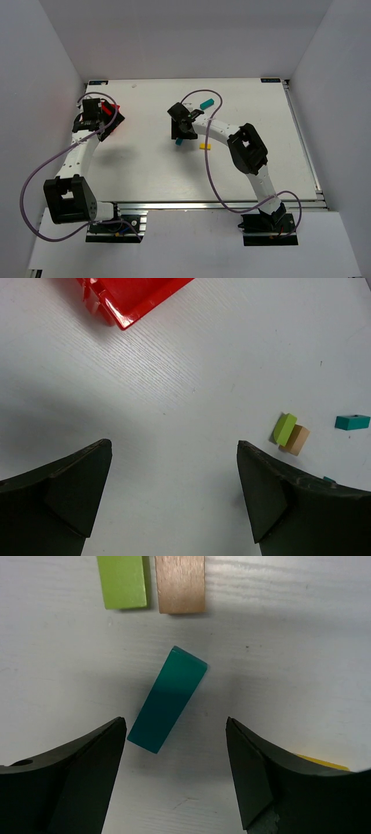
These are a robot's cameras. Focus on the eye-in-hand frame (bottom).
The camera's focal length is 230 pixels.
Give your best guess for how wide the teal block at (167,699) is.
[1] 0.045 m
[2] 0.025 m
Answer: [2] 0.025 m
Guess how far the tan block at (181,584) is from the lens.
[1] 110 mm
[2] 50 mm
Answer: [1] 110 mm
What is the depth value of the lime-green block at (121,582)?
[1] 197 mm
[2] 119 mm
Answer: [2] 119 mm
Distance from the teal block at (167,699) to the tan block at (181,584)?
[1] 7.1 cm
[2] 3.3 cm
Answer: [1] 7.1 cm
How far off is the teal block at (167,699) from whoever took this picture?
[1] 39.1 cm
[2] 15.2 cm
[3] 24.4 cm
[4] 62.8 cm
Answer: [2] 15.2 cm
